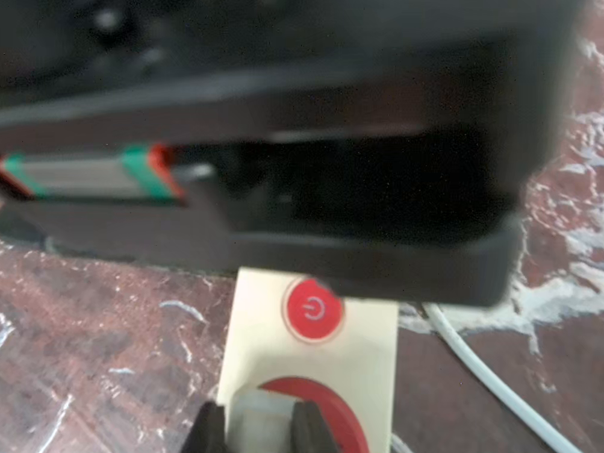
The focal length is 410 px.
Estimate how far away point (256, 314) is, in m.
0.12
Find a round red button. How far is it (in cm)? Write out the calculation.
Position in the image: (312, 308)
Endpoints: (287, 294), (336, 330)
Size in the image = √((336 - 287)² + (330 - 294)²) = 61 px
Physical size ≈ 1.7 cm
Depth = focal length · physical size / size in the image = 410 · 1.7 / 61 = 11.4 cm
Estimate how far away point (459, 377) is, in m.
0.14
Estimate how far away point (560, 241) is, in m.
0.15
